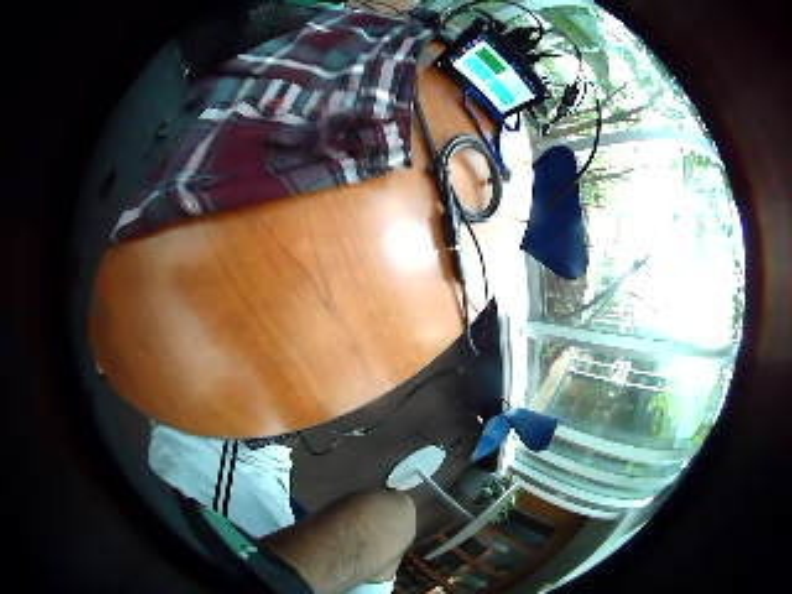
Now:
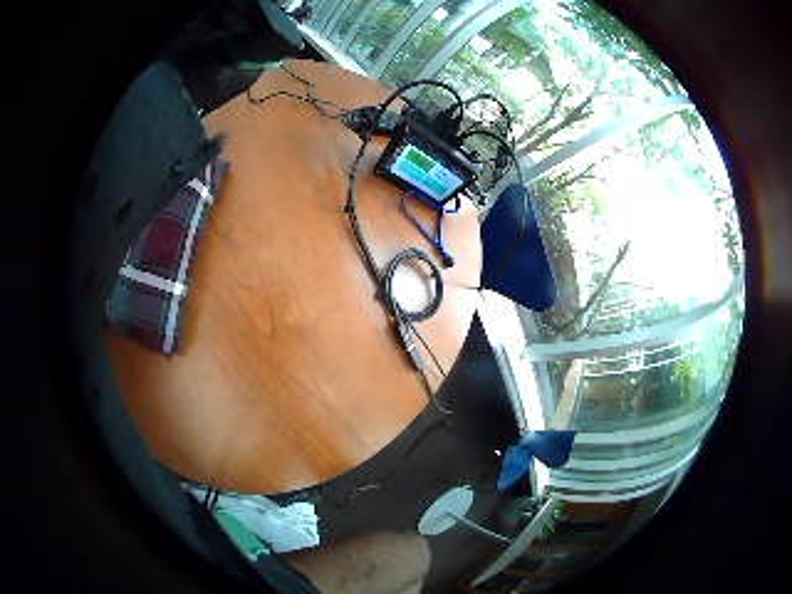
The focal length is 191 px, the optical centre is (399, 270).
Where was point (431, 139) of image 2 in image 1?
[507, 44]
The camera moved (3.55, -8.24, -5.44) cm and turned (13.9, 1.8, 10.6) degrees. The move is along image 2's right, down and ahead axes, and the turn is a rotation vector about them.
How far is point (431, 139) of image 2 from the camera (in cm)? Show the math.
Same point in image 1: (507, 44)
Lens distortion: too large to triangulate
Estimated depth ≈ 23.4 cm
